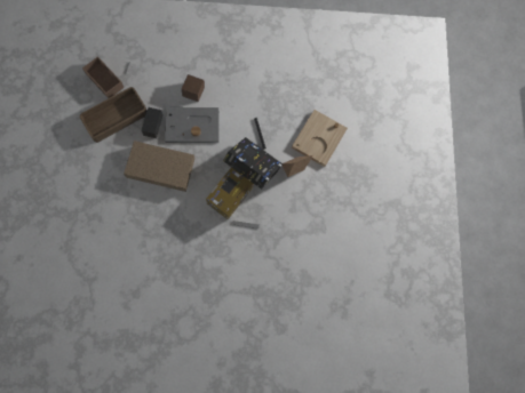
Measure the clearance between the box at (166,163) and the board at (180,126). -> Approx. 23 mm
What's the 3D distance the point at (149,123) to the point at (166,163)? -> Approx. 104 mm
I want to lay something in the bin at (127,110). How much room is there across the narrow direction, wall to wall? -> Approx. 62 mm
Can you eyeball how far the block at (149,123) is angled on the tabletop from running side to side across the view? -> Approx. 78 deg
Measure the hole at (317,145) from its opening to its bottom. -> Approx. 6 mm
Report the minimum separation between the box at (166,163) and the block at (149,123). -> Approx. 26 mm
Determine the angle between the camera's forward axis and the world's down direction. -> Approx. 14 deg
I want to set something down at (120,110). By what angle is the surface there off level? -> Approx. 0 deg
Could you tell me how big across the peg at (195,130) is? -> Approx. 22 mm
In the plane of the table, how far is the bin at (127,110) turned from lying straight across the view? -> Approx. 33 deg
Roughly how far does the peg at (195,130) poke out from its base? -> Approx. 12 mm
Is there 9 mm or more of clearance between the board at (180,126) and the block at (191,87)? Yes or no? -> Yes
